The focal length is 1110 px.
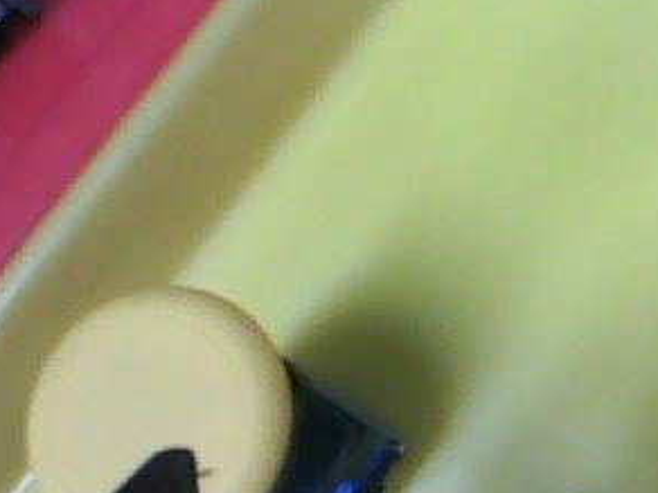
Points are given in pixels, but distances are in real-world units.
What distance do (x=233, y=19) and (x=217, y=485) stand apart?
10.6 centimetres

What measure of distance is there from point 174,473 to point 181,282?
0.469 ft

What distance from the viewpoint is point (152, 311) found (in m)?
0.163

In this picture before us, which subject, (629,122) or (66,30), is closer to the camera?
(629,122)

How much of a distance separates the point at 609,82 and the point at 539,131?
0.72 inches

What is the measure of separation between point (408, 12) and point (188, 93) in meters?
0.056

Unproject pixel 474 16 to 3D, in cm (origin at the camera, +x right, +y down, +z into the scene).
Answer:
(3.2, -5.1, 24.5)

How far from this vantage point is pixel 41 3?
0.275 m

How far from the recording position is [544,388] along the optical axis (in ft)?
0.723

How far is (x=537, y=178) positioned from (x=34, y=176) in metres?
0.115

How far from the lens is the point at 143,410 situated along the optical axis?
0.159 metres

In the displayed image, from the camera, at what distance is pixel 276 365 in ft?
0.524

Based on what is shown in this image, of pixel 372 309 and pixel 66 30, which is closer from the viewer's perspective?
pixel 372 309

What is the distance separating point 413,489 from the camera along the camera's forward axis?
0.223 meters

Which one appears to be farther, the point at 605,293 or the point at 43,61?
the point at 43,61

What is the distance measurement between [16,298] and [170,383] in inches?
3.09

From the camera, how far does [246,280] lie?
0.245 m

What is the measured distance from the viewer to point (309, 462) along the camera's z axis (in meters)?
0.189

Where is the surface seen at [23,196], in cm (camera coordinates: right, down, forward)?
(-6.9, -1.1, 26.3)

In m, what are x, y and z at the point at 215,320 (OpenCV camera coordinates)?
(-0.016, 0.011, 0.161)

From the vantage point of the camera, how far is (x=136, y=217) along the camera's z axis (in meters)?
0.235
